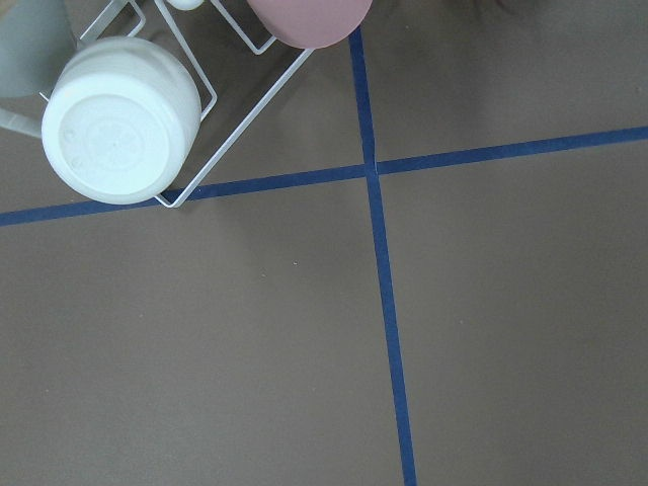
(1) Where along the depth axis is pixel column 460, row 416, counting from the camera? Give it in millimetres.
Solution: 362 millimetres
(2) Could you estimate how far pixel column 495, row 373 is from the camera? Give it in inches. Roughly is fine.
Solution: 14 inches
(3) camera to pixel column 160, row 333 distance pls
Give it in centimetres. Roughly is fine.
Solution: 36 centimetres
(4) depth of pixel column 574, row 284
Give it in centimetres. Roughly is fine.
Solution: 35 centimetres
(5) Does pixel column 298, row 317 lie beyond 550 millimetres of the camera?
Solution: Nope
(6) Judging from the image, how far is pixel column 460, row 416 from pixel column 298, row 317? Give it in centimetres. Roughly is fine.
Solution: 15 centimetres
